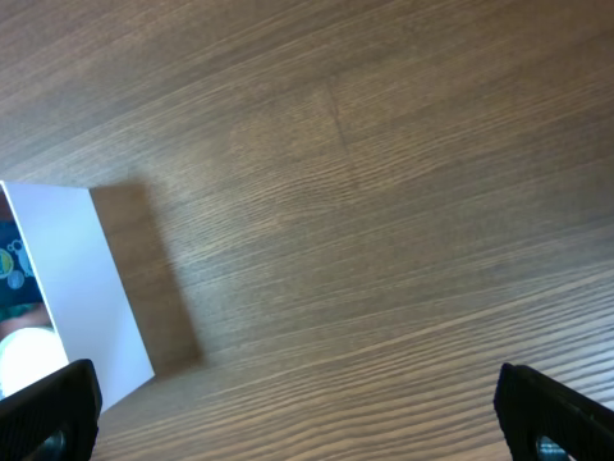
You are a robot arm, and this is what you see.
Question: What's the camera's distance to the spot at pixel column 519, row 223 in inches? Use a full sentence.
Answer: The range from the camera to the spot at pixel column 519, row 223 is 12.9in.

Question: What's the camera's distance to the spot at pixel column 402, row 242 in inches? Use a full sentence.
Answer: The range from the camera to the spot at pixel column 402, row 242 is 13.5in.

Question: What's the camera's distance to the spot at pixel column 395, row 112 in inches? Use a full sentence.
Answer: The range from the camera to the spot at pixel column 395, row 112 is 13.5in.

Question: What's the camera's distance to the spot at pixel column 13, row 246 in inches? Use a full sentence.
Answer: The range from the camera to the spot at pixel column 13, row 246 is 13.1in.

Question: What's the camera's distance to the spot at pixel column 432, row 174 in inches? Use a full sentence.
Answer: The range from the camera to the spot at pixel column 432, row 174 is 13.3in.

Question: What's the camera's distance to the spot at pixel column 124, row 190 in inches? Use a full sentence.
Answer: The range from the camera to the spot at pixel column 124, row 190 is 15.3in.

